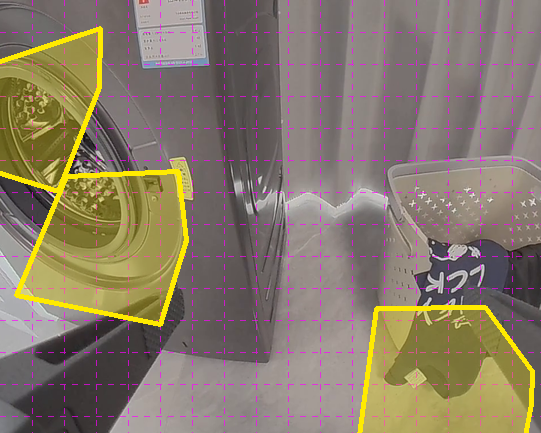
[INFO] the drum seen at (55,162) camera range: 0.616 m
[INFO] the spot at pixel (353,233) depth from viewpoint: 0.917 m
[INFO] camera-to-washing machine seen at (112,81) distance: 0.265 m
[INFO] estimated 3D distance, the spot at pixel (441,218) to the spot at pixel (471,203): 0.084 m
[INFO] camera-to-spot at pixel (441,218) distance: 0.640 m
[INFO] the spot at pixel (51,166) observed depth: 0.600 m
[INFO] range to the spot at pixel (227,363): 0.649 m
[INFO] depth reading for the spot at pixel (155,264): 0.451 m
